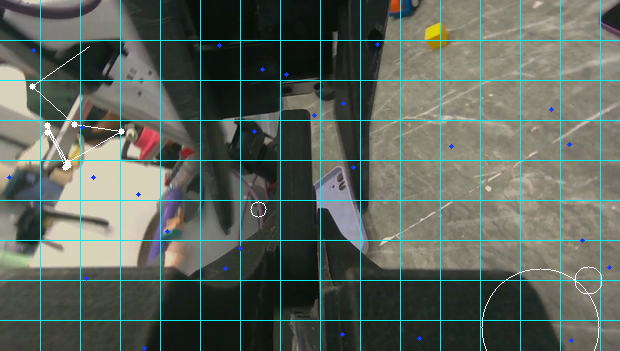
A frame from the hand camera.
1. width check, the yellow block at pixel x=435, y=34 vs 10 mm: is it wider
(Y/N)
Y
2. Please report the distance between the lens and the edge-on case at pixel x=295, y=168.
~115 mm
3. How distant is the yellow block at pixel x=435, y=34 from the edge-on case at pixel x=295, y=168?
~459 mm
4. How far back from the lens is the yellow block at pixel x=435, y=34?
~477 mm
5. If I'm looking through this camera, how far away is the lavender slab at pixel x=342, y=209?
~485 mm
